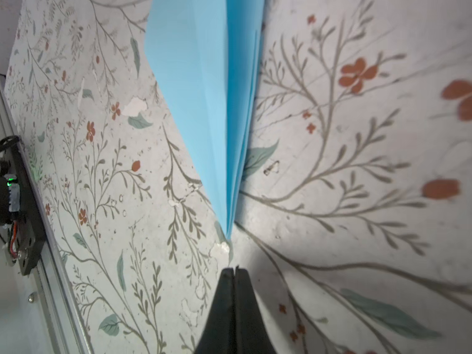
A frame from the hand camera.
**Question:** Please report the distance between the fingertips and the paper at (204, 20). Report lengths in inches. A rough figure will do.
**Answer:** roughly 5 inches

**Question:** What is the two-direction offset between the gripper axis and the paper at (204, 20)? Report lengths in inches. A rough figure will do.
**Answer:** 1 inch left / 4 inches up

